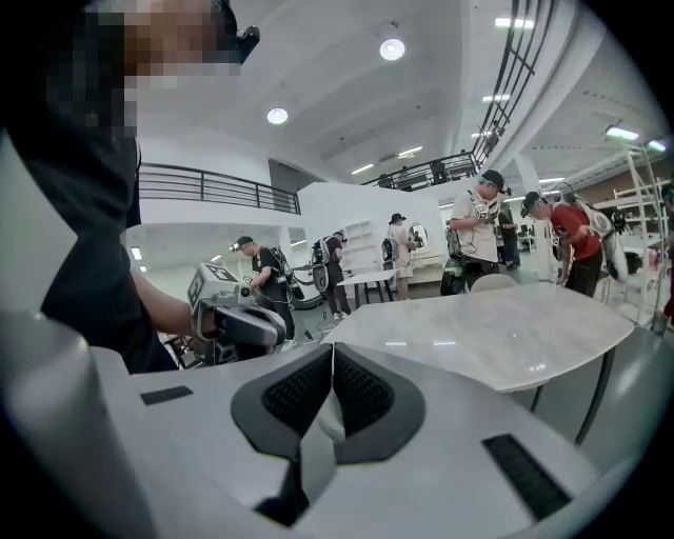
Please report the distance between the lens and the surface at (x=274, y=224). Use centimetres. A rough figure will do. Spell it out. four hundred eighteen centimetres
How far is the surface at (x=464, y=213) from where the picture was taken, in centimetres? A rough figure will do. Spell it out. one hundred five centimetres
If I drew a straight line from the surface at (x=449, y=338) to the surface at (x=274, y=224), how long would it be, in centimetres? A rough figure will do. Spell it out. four hundred fifty-one centimetres
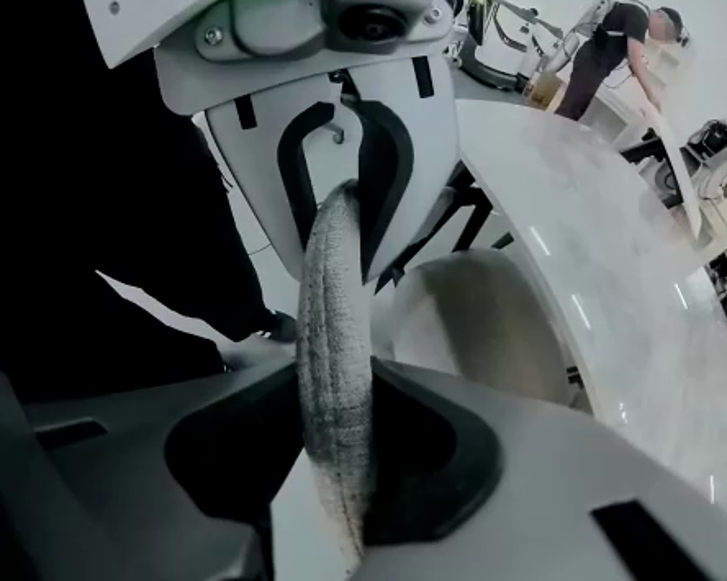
Please report the distance between the lens and the surface at (x=572, y=249). Use centimetres. A rough figure will do. Spell it out. twenty-two centimetres
How far is the surface at (x=320, y=154) from where the picture was taken, in centimetres? A rough figure will do. Spell it out. one hundred twenty-four centimetres
If I drew a straight line from the surface at (x=488, y=56) to the surface at (x=320, y=154), how long would it be, in centimetres? A rough figure will do. Spell it out. two hundred eighty-two centimetres
